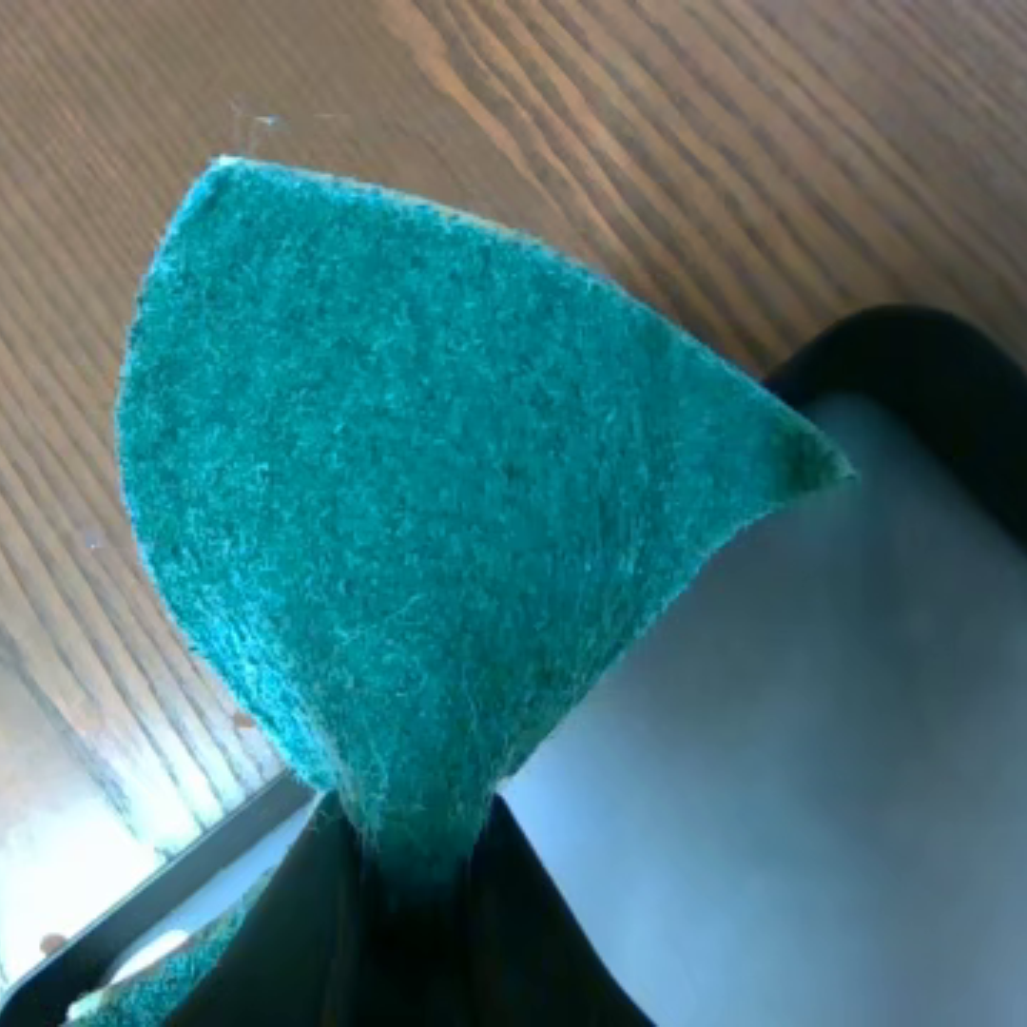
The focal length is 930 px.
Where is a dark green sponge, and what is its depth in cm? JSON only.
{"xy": [446, 455], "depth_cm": 8.3}
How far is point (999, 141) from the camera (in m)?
0.241
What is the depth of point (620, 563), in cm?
8.5
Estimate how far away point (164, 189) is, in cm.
25.9
